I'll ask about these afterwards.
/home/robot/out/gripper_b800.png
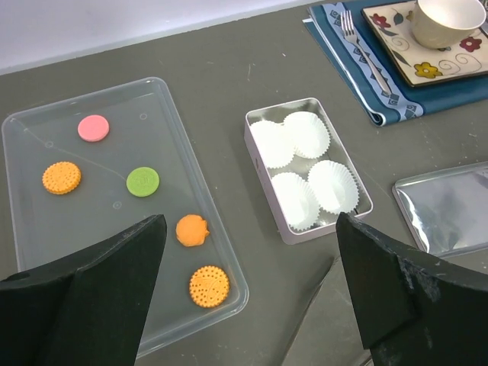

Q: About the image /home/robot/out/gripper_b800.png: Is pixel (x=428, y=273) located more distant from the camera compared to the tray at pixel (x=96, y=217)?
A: no
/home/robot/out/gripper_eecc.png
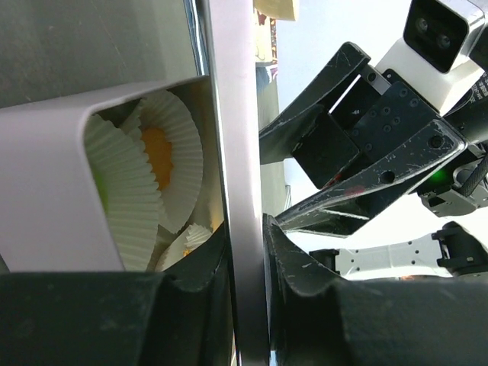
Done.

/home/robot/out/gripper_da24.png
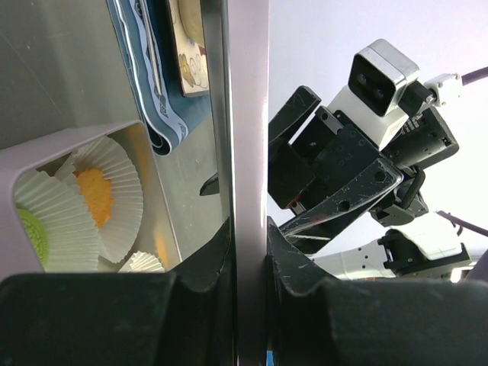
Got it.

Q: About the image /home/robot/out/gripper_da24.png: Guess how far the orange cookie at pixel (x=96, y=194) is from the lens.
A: about 19.1 cm
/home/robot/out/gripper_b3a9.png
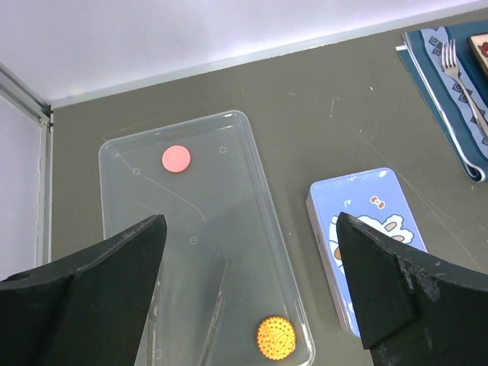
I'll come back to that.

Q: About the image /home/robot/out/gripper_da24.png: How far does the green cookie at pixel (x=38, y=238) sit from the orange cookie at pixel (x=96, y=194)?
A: about 4.7 cm
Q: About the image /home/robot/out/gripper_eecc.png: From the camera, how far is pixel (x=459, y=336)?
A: about 3.0 cm
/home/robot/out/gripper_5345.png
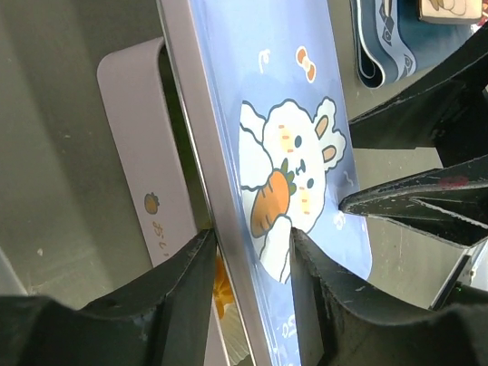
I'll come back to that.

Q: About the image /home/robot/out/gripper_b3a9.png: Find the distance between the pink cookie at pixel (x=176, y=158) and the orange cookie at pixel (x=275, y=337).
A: about 29.4 cm
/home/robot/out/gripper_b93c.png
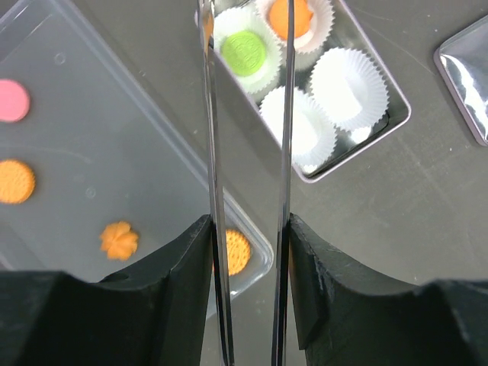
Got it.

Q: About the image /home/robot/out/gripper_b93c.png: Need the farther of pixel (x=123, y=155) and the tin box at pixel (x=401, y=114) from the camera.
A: pixel (x=123, y=155)
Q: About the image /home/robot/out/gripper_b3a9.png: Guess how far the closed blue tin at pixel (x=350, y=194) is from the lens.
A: about 38.7 cm
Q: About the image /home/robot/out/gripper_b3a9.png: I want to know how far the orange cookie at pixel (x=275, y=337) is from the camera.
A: about 36.3 cm
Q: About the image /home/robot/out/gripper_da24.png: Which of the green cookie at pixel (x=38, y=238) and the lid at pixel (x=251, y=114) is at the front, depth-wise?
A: the lid
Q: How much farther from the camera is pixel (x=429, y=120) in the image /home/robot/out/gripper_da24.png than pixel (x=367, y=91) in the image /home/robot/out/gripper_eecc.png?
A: 4.9 cm
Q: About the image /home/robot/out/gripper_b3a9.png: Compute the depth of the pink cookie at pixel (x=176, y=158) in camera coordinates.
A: about 47.4 cm
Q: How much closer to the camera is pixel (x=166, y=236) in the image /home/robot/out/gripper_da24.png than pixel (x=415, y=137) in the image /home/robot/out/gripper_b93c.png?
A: 7.2 cm
